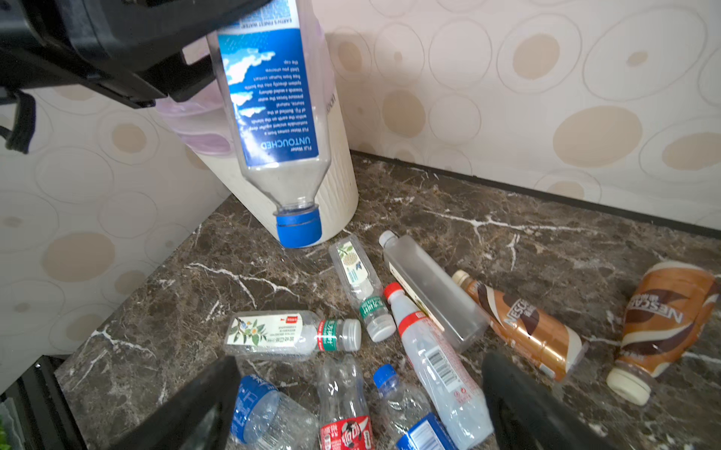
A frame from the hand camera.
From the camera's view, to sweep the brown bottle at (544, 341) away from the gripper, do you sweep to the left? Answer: no
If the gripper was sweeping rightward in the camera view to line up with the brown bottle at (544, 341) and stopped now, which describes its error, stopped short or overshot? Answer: stopped short
